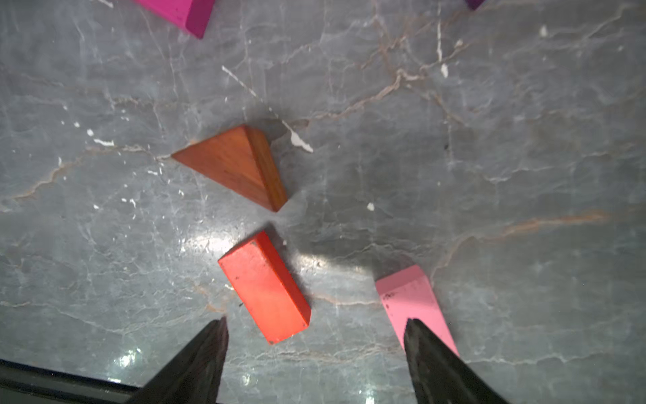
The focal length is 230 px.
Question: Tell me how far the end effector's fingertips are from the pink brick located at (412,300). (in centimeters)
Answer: About 6.3 centimeters straight-line.

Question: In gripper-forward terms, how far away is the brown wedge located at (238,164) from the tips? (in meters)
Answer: Around 0.041 meters forward.

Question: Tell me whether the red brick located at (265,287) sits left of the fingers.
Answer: Yes

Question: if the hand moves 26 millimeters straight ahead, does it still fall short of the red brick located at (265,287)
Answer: Yes

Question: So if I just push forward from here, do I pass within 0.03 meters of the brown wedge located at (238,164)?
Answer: No

